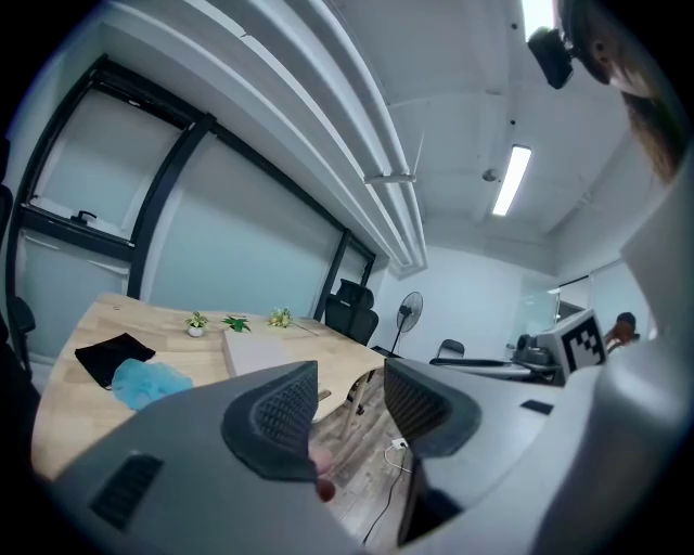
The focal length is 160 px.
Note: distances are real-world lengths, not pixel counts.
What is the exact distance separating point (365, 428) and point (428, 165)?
338.7cm

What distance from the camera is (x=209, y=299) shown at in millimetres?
946

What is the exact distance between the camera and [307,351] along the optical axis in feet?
2.446

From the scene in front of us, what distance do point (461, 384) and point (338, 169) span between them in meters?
1.457

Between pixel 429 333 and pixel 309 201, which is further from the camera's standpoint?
pixel 429 333

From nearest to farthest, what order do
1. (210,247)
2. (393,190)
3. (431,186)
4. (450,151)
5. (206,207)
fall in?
(206,207)
(210,247)
(393,190)
(450,151)
(431,186)

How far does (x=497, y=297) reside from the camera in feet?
7.749

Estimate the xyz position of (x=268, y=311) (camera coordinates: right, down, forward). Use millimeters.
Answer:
(-736, 304, 1380)

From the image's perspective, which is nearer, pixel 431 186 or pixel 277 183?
pixel 277 183

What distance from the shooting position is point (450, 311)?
2688 mm

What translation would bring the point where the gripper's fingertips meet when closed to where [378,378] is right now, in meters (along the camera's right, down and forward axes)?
(0.425, 1.413, 2.025)

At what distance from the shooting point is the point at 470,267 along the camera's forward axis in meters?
2.709

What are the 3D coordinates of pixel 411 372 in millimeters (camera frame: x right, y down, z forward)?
(39, 59, 90)

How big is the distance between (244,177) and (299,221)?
1.990ft

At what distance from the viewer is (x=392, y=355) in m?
2.906

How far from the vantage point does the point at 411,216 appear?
1.525 meters

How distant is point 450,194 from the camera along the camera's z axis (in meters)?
2.496

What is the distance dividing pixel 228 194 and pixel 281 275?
2.591 ft

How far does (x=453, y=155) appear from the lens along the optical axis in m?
1.722

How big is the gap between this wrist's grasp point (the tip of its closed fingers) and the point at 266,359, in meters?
0.490

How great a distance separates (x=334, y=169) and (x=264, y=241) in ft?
2.637

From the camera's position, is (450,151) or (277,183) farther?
(450,151)

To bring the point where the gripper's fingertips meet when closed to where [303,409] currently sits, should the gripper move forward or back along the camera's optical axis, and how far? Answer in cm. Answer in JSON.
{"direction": "back", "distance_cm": 2.2}

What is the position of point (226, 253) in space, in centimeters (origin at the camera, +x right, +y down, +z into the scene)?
(-86.8, -17.9, 98.3)

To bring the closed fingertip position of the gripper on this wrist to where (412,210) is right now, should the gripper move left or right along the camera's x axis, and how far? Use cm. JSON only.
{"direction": "right", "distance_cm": 59.1}

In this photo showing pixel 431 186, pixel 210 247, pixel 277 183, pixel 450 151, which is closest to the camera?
pixel 210 247

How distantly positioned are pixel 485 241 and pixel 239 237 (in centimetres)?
389.8
